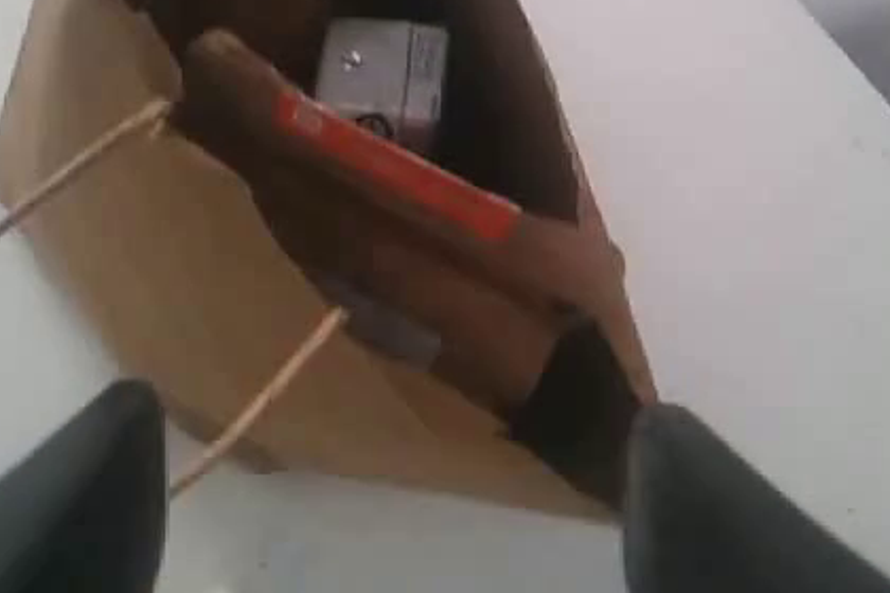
**Question:** my fingertips and the white carton @ 384,79: how far apart? No need to be exact.
**Answer:** The distance from the fingertips to the white carton @ 384,79 is 239 millimeters.

**Question:** Project the fingertip-to-brown orange-labelled pouch @ 397,172 vector onto the approach axis: how long is it? No need to be exact.
**Answer:** In the pointing direction, the distance still to close between the jaws and the brown orange-labelled pouch @ 397,172 is 142 millimeters.

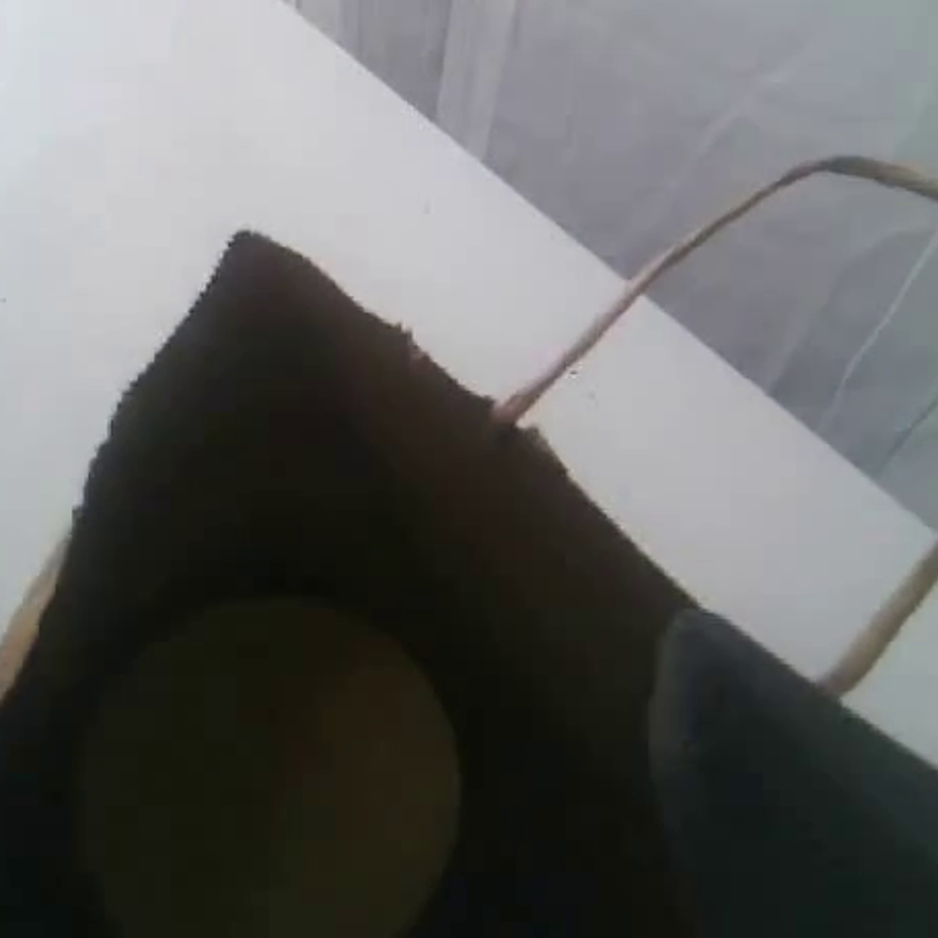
**Question:** my fingertips and the olive-lidded jar @ 270,774: how far apart? No need to be exact.
**Answer:** The distance from the fingertips to the olive-lidded jar @ 270,774 is 132 millimeters.

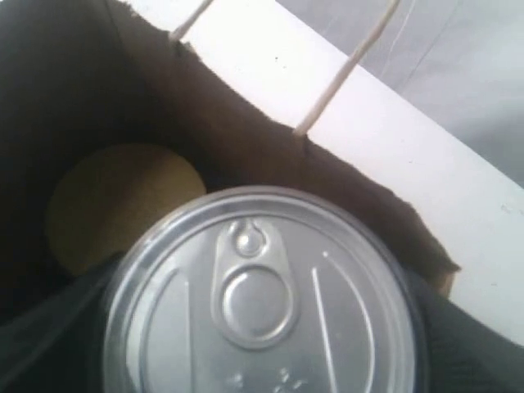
**Question:** my fingertips and the olive lid @ 115,205: how far apart? No need to be exact.
**Answer:** The distance from the fingertips to the olive lid @ 115,205 is 140 millimeters.

